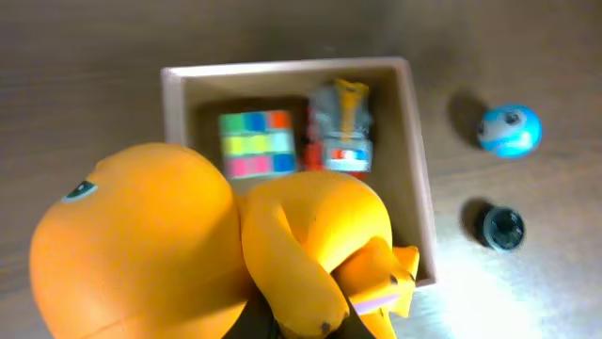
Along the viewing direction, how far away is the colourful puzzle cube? Looking through the camera, the colourful puzzle cube is about 26.5 centimetres away.
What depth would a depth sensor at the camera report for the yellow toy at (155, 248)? The distance between the lens and the yellow toy at (155, 248) is 9.1 centimetres.
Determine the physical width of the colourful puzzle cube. The colourful puzzle cube has a width of 6.1 centimetres.
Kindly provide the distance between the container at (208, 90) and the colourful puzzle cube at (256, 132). Going straight from the container at (208, 90) to the colourful puzzle cube at (256, 132) covers 5.2 centimetres.
